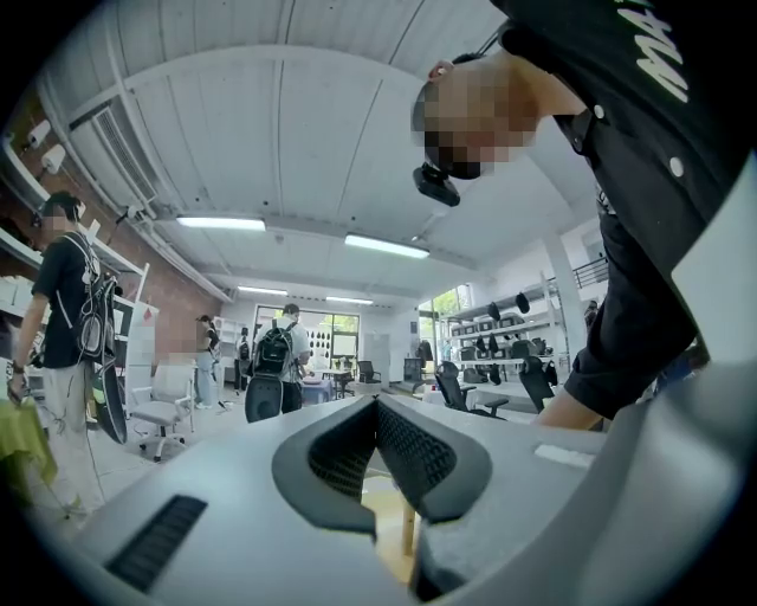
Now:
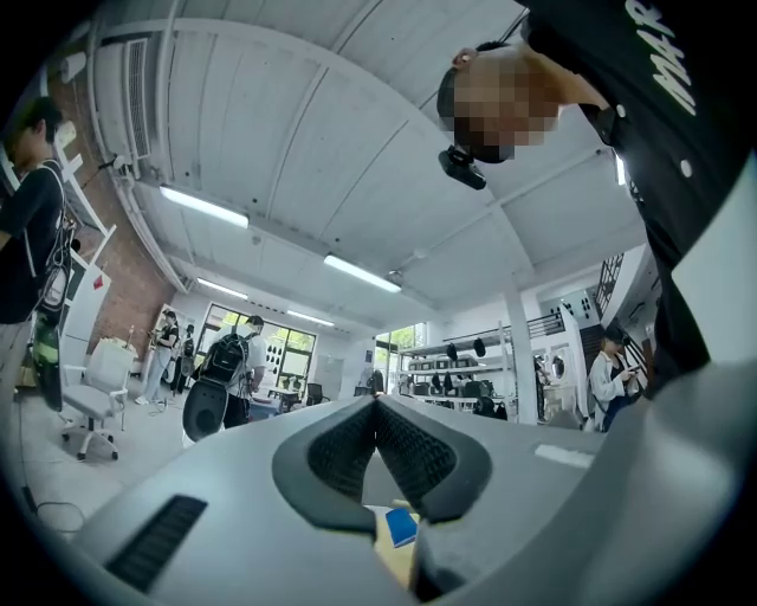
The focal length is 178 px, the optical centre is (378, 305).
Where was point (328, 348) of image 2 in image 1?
[372, 326]
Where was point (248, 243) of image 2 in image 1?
[273, 243]
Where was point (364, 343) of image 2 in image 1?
[407, 315]
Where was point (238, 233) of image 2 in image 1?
[260, 237]
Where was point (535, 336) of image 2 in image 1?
[585, 285]
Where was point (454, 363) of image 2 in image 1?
[499, 324]
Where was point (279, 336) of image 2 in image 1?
[327, 322]
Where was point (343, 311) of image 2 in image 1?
[380, 287]
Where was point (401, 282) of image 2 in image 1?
[428, 246]
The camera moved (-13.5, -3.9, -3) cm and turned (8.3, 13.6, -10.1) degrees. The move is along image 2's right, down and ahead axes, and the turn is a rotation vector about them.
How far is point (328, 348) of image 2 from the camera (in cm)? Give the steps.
Same point in image 1: (372, 326)
Lens distortion: small
With the camera's turn undone = (372, 326) rotated by (-8.3, -13.6, 10.1) degrees = (322, 349)
Parallax in x = 322 − 328 = -6 px, too small to triangulate
Estimated depth ≈ 562.2 cm
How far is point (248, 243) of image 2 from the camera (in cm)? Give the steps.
Same point in image 1: (273, 243)
Lens distortion: too large to triangulate
Estimated depth ≈ 245.9 cm
